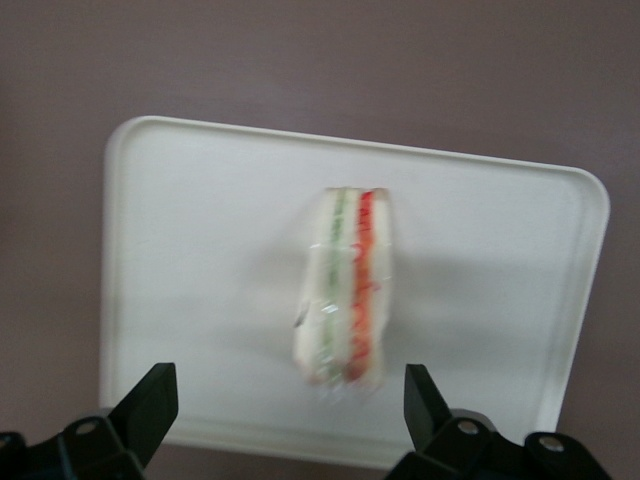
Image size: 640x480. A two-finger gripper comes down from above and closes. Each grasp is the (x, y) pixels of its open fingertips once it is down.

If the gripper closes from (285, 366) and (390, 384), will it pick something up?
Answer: No

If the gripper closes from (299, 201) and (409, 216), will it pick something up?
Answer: No

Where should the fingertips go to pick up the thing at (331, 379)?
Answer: [[291, 277], [403, 288]]

